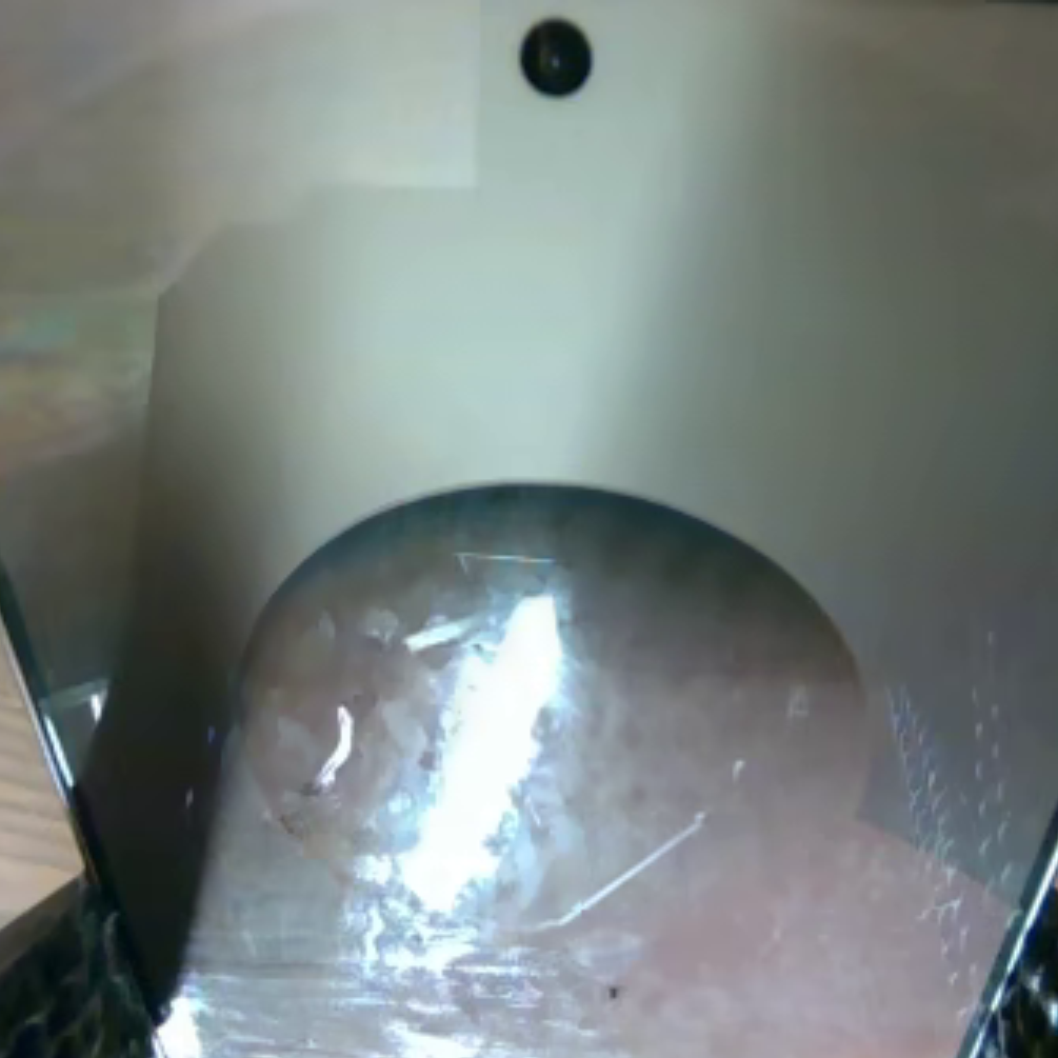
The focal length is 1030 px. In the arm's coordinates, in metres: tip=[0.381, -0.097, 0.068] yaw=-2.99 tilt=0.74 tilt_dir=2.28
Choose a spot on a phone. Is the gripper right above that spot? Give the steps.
Phone: pixel (582, 475)
Spot straight below the gripper: (579, 931)
Offset right in the picture ≈ 0.012 m
Offset up in the picture ≈ 0.038 m
Picture right, in the arm's axes = (cos(yaw), sin(yaw)) = (cos(-2.99), sin(-2.99)) = (-0.989, -0.151)
Picture up, in the arm's axes = (-sin(yaw), cos(yaw)) = (0.151, -0.989)
Move = offset right · picture right + offset up · picture up = 0.012 · (-0.989, -0.151) + 0.038 · (0.151, -0.989) = (-0.006, -0.039) m
New position = tip + move = (0.381, -0.097) + (-0.006, -0.039) = (0.375, -0.136) m
Length of the move = √((-0.006)² + (-0.039)²) = 0.039 m
Lined up (within 0.02 m)? 0.039 ≥ 0.02, so no
